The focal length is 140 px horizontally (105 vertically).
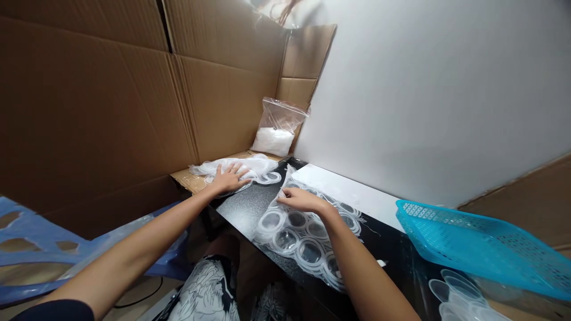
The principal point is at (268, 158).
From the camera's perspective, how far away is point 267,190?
495 mm

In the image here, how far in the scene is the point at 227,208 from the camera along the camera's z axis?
0.405m

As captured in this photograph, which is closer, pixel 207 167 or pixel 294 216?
pixel 294 216

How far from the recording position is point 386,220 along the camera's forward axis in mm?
434

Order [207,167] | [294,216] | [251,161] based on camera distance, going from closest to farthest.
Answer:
1. [294,216]
2. [207,167]
3. [251,161]

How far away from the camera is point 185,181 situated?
1.541 feet

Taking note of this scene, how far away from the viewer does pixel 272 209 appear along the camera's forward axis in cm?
37.0

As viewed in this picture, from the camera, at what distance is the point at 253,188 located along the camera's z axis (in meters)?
0.492

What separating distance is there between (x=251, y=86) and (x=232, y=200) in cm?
53.3

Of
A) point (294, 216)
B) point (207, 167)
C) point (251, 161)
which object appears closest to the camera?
point (294, 216)

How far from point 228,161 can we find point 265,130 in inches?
9.97

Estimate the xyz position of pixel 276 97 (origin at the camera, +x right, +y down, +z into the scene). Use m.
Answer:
(0.037, -0.366, 0.632)

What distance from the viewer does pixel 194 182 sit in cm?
47.3

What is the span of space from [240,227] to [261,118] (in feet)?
1.781

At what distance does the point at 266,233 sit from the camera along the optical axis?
310mm

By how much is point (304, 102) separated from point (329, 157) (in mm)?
601

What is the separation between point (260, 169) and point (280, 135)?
0.226 meters

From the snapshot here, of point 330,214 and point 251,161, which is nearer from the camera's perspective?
point 330,214

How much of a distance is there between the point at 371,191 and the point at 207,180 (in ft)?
2.095

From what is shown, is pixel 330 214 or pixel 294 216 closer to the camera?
pixel 330 214

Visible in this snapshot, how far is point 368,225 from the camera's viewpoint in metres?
0.412

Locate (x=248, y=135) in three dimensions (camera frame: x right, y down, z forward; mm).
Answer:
(-97, -140, 663)

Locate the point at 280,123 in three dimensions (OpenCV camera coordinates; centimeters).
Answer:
(5.0, -19.3, 59.0)
